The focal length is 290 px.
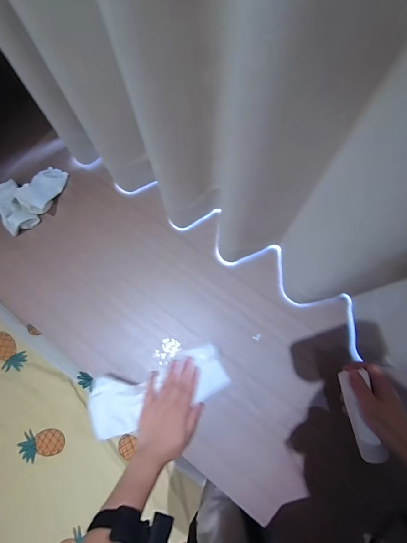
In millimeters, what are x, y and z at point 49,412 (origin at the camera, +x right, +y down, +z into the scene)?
(-464, 424, 863)

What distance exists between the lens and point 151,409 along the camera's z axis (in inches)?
18.81

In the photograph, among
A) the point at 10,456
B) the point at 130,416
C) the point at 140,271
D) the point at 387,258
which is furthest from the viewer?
the point at 10,456

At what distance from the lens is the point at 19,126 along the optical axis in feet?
2.68

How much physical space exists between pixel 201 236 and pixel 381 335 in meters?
0.37

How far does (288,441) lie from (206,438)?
0.14 m

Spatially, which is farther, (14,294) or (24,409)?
(24,409)

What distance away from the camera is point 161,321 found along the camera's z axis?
0.55 m

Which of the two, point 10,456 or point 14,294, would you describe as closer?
point 14,294

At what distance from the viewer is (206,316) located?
1.793 feet

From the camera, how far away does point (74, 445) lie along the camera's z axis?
0.84 meters

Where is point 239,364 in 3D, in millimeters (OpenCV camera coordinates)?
(66, 169, 522)

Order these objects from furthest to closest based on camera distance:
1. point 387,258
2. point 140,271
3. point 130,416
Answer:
point 140,271 → point 130,416 → point 387,258

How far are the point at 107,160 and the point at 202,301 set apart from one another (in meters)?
0.32

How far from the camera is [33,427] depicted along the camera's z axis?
0.85 metres

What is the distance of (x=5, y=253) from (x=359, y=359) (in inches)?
28.57

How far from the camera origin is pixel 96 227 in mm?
615

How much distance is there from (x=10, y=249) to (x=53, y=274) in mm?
110

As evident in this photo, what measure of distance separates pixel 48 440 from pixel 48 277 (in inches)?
22.22

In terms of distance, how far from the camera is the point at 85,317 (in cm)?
55.8

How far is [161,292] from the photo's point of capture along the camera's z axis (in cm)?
56.3

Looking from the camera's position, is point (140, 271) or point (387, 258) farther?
point (140, 271)

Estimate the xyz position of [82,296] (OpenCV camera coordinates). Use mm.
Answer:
(-240, 50, 570)
